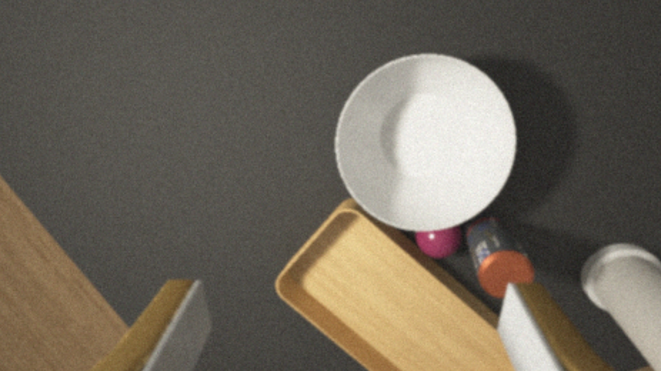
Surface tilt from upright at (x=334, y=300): 90°
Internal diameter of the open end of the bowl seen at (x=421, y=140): 0.18 metres
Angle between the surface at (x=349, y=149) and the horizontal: 73°
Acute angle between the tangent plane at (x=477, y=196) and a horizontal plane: 76°
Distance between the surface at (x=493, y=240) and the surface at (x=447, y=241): 0.07 metres
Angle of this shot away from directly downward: 20°
